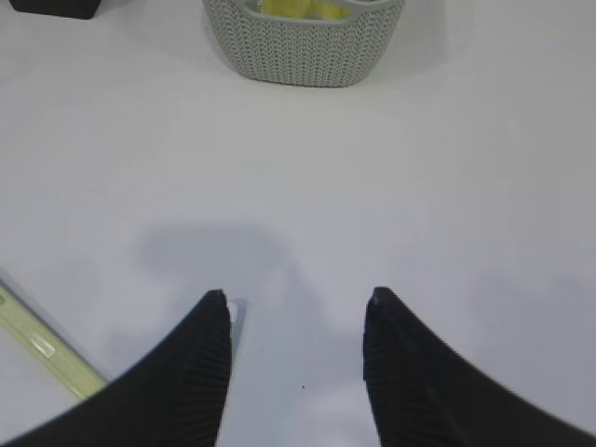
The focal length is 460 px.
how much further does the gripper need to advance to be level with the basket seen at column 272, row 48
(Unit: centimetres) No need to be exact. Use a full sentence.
Looking down the gripper's axis, the fingertips are behind the basket seen at column 272, row 48 by 25 centimetres.

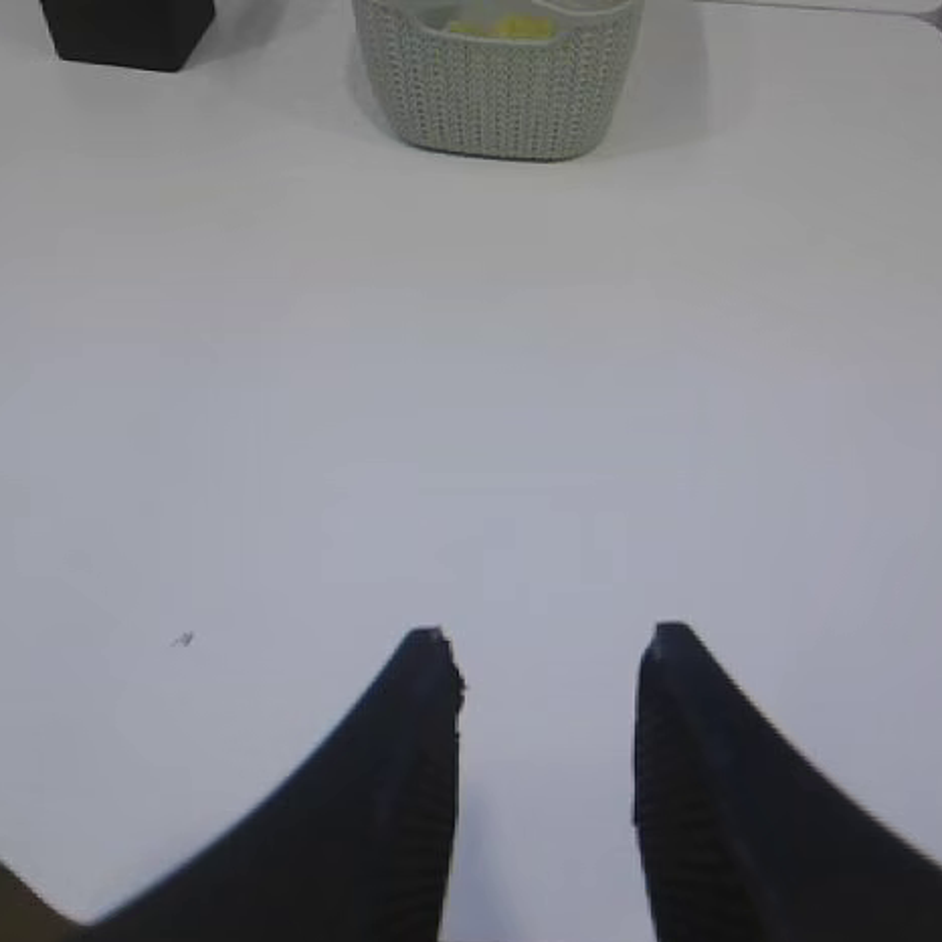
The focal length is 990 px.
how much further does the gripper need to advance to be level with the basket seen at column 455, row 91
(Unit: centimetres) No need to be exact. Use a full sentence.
Looking down the gripper's axis, the fingertips are behind the basket seen at column 455, row 91 by 45 centimetres.

